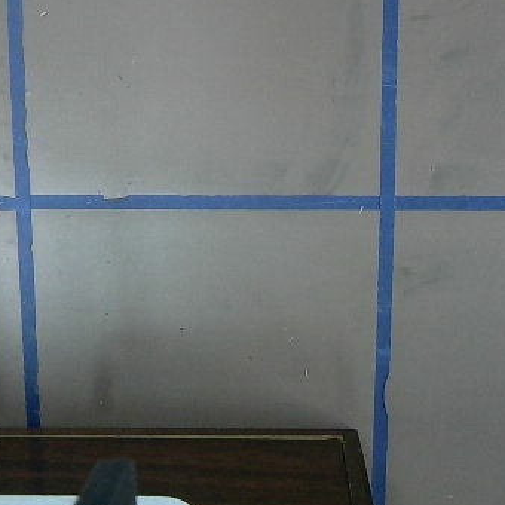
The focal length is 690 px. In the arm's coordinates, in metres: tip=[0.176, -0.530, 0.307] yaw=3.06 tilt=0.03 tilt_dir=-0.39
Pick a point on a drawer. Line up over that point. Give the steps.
Drawer: pixel (257, 484)
Where the gripper would land: (319, 264)
Offset right in the image ≈ -0.039 m
Offset up in the image ≈ -0.122 m
Image right, in the arm's axes = (cos(yaw), sin(yaw)) = (cos(3.06), sin(3.06)) = (-0.997, 0.082)
Image up, in the arm's axes = (-sin(yaw), cos(yaw)) = (-0.082, -0.997)
Move = offset right × image right + offset up × image up = -0.039 × (-0.997, 0.082) + (-0.122) × (-0.082, -0.997) = (0.049, 0.118) m
Target = tip + move = (0.176, -0.530) + (0.049, 0.118) = (0.225, -0.412) m
Distance to move = √(0.049² + 0.118²) = 0.128 m
Lined up before the move (within 0.02 m)? 0.128 ≥ 0.02, so no
